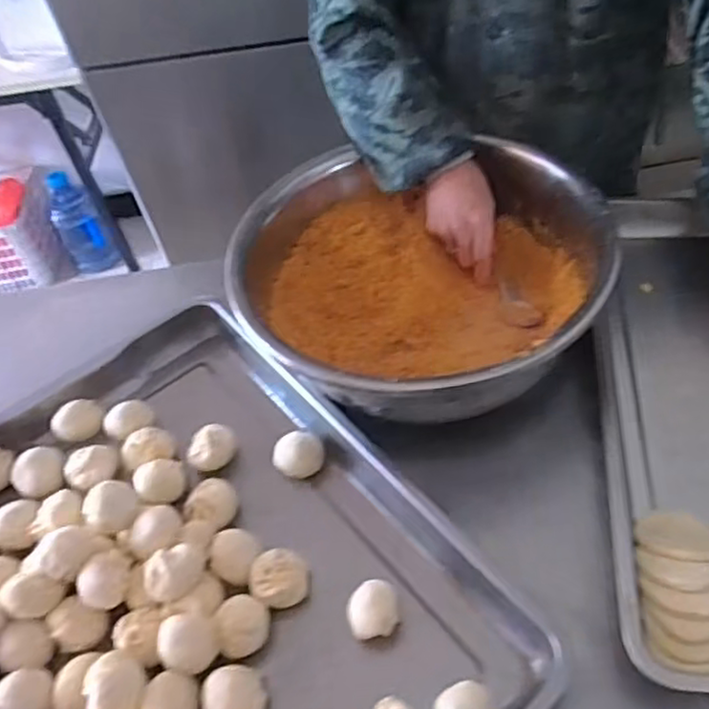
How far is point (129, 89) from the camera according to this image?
6.833 feet

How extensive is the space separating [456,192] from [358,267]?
0.148m

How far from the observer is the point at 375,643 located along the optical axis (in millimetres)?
596

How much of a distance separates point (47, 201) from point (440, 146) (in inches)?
64.65

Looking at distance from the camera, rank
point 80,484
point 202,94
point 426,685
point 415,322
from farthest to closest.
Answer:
point 202,94 → point 415,322 → point 80,484 → point 426,685

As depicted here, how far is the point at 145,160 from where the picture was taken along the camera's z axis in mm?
2199

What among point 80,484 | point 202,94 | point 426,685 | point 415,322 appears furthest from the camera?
point 202,94

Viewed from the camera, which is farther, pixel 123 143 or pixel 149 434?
pixel 123 143

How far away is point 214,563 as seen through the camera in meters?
0.635

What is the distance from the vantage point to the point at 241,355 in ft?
2.714

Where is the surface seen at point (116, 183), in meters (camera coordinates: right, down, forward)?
(-0.648, -0.471, 1.892)

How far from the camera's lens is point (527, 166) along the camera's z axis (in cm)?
79.8

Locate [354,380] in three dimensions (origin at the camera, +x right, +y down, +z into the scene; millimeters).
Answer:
(2, 23, 610)

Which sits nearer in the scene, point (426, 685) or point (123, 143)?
point (426, 685)

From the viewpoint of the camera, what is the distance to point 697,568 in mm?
557

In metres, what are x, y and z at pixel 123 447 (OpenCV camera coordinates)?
(-0.236, 0.094, 0.730)

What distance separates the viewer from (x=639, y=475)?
2.126 feet

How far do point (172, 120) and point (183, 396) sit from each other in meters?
1.556

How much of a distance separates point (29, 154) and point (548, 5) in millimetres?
1834

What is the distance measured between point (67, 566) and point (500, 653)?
0.380m

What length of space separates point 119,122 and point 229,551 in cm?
184.9

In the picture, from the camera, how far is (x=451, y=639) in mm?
582

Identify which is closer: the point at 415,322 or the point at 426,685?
the point at 426,685
